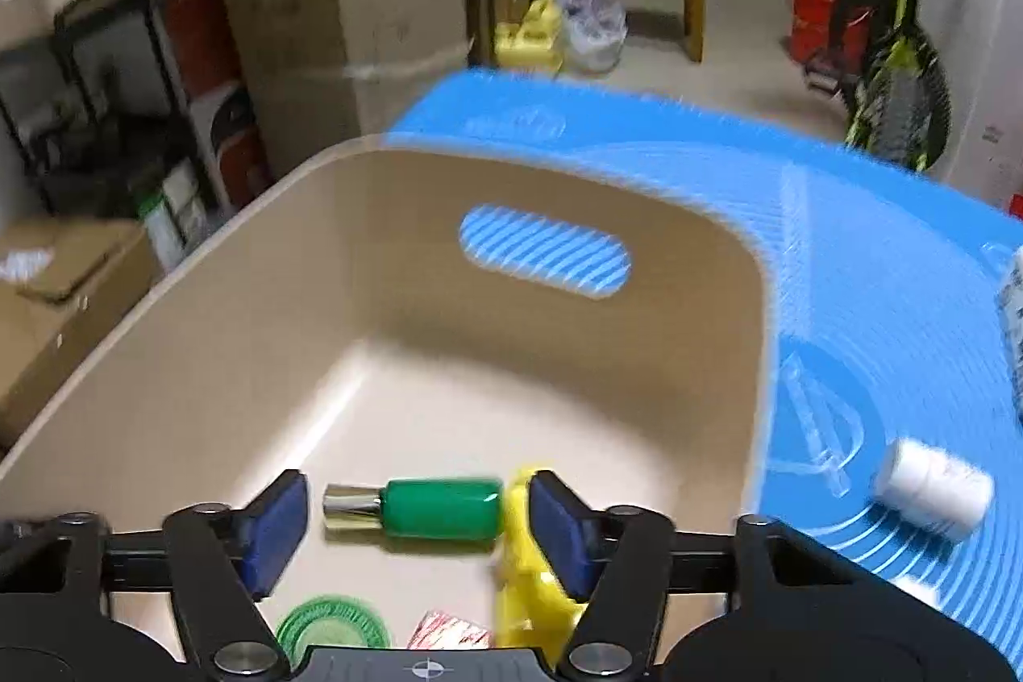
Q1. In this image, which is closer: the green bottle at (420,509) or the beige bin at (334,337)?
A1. green bottle

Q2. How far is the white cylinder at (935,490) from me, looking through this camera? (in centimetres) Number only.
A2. 20.3

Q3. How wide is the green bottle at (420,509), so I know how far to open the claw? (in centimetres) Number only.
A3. 2.5

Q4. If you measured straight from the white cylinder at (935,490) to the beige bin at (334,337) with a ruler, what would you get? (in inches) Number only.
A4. 12.4

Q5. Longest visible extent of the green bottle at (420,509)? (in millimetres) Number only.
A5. 77

